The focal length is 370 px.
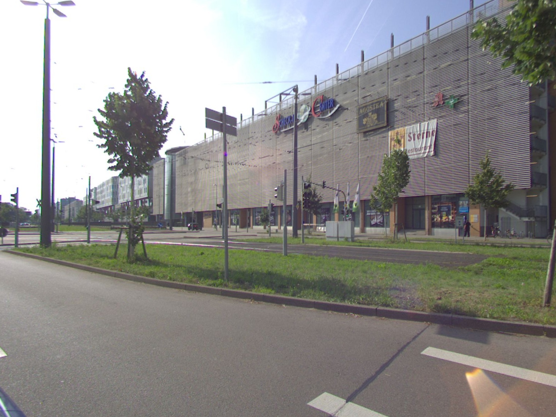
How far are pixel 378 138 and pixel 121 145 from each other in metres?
41.8

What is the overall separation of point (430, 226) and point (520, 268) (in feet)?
114

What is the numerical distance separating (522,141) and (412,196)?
12.8 metres

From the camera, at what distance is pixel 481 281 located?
820 centimetres

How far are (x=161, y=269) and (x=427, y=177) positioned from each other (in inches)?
1524

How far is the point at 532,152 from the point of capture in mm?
34400

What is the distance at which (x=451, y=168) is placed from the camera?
4046cm

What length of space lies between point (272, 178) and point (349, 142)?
21.7 meters

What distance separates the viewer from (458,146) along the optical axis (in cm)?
3977

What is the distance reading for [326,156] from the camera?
58.1m

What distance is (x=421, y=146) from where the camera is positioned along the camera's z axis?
1697 inches

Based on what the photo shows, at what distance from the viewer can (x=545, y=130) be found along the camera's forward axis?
35477 millimetres

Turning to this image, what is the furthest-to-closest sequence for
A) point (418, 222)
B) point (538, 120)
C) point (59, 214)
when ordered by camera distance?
point (59, 214)
point (418, 222)
point (538, 120)

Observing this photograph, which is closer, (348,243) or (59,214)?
(348,243)

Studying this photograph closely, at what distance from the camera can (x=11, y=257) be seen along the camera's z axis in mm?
16349

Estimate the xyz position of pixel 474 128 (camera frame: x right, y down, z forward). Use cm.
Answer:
(2049, -807, 3795)

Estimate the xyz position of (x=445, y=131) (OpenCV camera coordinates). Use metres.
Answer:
(18.87, -8.43, 41.22)

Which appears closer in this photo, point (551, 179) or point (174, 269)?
point (174, 269)

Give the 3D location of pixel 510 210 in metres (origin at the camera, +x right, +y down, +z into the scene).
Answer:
(22.93, 0.24, 35.74)

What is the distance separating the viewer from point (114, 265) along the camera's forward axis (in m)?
10.9

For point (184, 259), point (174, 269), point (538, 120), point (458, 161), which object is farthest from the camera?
point (458, 161)

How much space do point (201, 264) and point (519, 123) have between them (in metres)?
37.4
